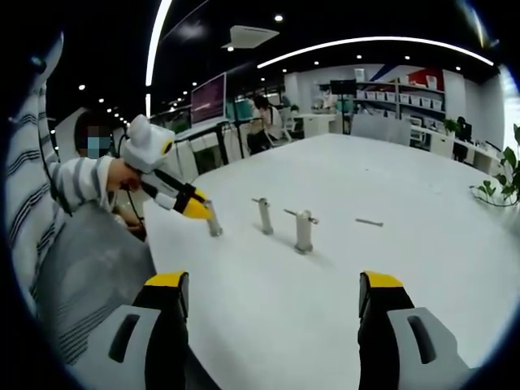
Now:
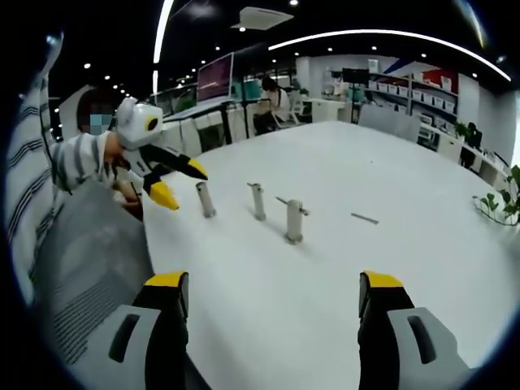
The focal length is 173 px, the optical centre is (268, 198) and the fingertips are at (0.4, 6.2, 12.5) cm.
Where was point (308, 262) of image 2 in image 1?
[318, 271]
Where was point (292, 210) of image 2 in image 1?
[301, 220]
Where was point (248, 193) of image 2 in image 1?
[254, 209]
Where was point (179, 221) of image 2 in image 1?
[186, 241]
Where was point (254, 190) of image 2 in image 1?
[261, 205]
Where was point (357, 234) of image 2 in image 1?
[363, 238]
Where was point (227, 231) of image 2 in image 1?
[234, 248]
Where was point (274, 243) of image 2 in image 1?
[283, 255]
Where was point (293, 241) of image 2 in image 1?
[303, 251]
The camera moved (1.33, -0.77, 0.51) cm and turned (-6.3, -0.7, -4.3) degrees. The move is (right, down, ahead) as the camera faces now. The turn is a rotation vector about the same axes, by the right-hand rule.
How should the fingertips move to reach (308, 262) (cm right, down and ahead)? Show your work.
In image 1: (318, 271)
Lens distortion: too large to triangulate
Depth by eye ≈ 21.0 cm
Right of the camera ≈ 5.2 cm
Down from the camera ≈ 8.3 cm
From the fingertips = (right, down, depth) - fingertips = (5.2, 8.3, 21.0) - (0.4, 6.2, 12.5) = (4.8, 2.1, 8.5) cm
Between the fingers? no
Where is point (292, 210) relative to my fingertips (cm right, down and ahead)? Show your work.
In image 1: (301, 220)
Lens distortion: small
Corrected for the turn = (301, 220) rotated by (6.3, 0.7, 4.3) degrees = (302, 203)
Shift in x = 302 - 292 = 10 px
Pixels from centre = 302 - 268 = 34 px
Depth = (focal length * move right - pixels from centre * move ahead) / shift = (173 * 1.33 - 34 * 0.51) / 10 = (230.09 - 17.34) / 10 = 212.75 / 10 = 21.3 cm
Right of the camera = (x - centre x) * depth / focal length = (292 - 268) * 21.3 / 173 = 3.0 cm
Down from the camera = (y - centre y) * depth / focal length = (210 - 198) * 21.3 / 173 = 1.5 cm
From the fingertips = (right, down, depth) - fingertips = (3.0, 1.5, 21.3) - (0.4, 6.2, 12.5) = (2.6, -4.7, 8.8) cm
Between the fingers? no
